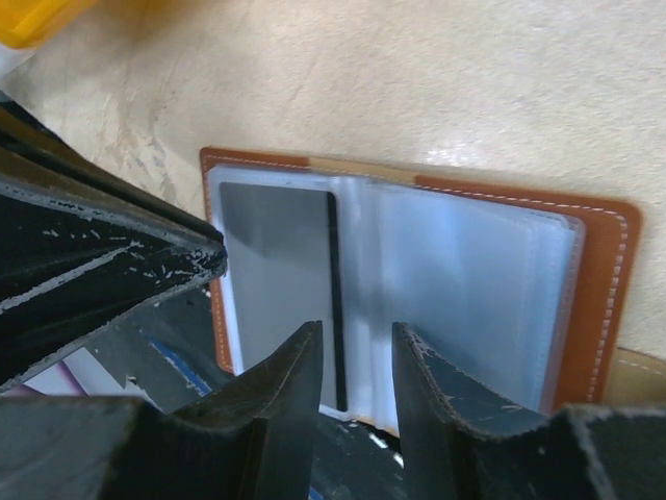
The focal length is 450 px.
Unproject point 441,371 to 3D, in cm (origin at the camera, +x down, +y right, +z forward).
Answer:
(2.6, 2.4, 9.6)

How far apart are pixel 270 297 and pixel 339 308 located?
0.03 m

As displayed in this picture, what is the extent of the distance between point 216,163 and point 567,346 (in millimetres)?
142

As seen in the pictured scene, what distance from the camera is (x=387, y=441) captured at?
6.79 inches

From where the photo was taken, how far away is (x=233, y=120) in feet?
0.57

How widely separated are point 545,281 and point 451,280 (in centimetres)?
2.7

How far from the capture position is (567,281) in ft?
0.36

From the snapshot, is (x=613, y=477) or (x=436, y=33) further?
(x=436, y=33)

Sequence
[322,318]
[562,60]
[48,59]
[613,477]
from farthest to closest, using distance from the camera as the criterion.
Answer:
[48,59]
[322,318]
[562,60]
[613,477]

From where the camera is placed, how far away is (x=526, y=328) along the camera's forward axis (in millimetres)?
118

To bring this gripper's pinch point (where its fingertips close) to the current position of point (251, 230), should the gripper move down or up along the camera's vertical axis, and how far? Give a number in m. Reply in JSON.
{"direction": "up", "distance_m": 0.035}

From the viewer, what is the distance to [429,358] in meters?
0.10

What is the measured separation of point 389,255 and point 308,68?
66 mm

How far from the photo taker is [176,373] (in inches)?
10.04

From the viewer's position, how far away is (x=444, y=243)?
12.8 cm

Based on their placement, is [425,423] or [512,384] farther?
[512,384]

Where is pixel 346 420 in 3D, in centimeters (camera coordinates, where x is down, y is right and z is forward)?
(6.6, 0.5, 17.5)

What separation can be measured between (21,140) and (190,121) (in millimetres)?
81

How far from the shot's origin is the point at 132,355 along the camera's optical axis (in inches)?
11.03

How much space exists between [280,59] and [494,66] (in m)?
0.07

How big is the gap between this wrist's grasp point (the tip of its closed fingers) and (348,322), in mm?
11

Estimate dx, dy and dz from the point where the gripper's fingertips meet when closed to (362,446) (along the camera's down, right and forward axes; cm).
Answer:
(5.4, 0.5, 4.0)

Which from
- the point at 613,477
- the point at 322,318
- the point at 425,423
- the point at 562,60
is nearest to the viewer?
the point at 613,477

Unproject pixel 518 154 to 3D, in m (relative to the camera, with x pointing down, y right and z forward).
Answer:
(-0.025, 0.049, 0.116)

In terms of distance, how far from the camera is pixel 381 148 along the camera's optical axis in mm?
141

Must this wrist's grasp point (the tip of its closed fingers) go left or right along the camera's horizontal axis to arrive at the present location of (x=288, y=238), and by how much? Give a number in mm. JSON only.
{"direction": "left", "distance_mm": 23}

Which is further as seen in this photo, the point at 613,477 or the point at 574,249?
the point at 574,249
